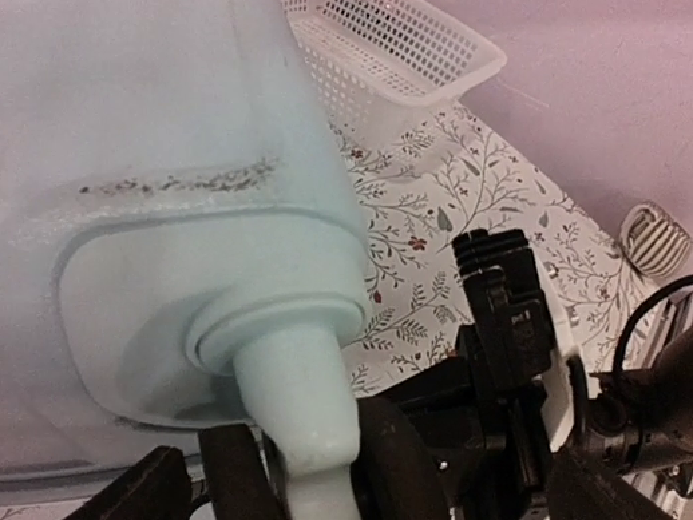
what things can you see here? a pale blue plastic container with a spout, a white mesh basket, a coiled white cable, and black gripper parts.
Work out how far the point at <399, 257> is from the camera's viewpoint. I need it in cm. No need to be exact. approx. 42 centimeters
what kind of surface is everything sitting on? a white surface with a floral and leaf print
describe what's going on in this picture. a black robotic gripper is up close around the spout of a pale bluish container, with a white basket behind it.
